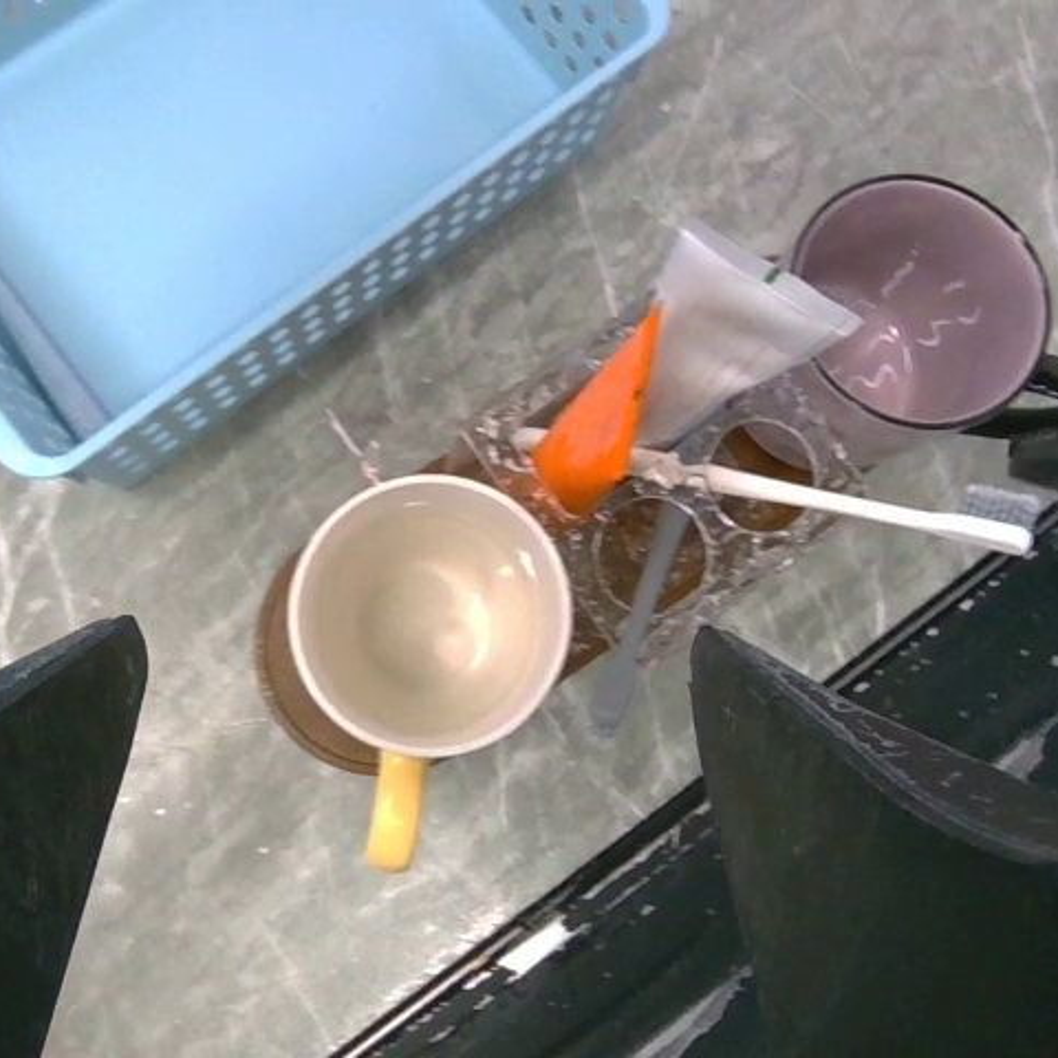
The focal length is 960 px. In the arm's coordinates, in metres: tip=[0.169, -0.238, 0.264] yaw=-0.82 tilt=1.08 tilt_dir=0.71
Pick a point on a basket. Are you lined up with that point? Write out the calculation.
Basket: at (219, 164)
Spot straight below the gripper: (389, 688)
Error right in the image: about -0.082 m
Error up in the image: about 0.231 m
Image right, in the arm's axes = (cos(yaw), sin(yaw)) = (cos(-0.82), sin(-0.82)) = (0.682, -0.731)
Image up, in the arm's axes = (-sin(yaw), cos(yaw)) = (0.731, 0.682)
Move = error right * image right + error up * image up = -0.082 * (0.682, -0.731) + 0.231 * (0.731, 0.682) = (0.113, 0.217) m
New position = tip + move = (0.169, -0.238) + (0.113, 0.217) = (0.282, -0.021) m
Distance to move = sqrt(0.113^2 + 0.217^2) = 0.245 m
Lined up (within 0.02 m)? 0.245 >= 0.02, so no
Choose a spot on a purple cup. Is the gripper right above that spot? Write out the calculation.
Purple cup: at (913, 252)
Spot straight below the gripper: (389, 688)
Error right in the image: about 0.186 m
Error up in the image: about 0.159 m
Image right, in the arm's axes = (cos(yaw), sin(yaw)) = (cos(-0.82), sin(-0.82)) = (0.682, -0.731)
Image up, in the arm's axes = (-sin(yaw), cos(yaw)) = (0.731, 0.682)
Move = error right * image right + error up * image up = 0.186 * (0.682, -0.731) + 0.159 * (0.731, 0.682) = (0.243, -0.028) m
New position = tip + move = (0.169, -0.238) + (0.243, -0.028) = (0.412, -0.266) m
Distance to move = sqrt(0.243^2 + (-0.028)^2) = 0.245 m
Lined up (within 0.02 m)? 0.245 >= 0.02, so no
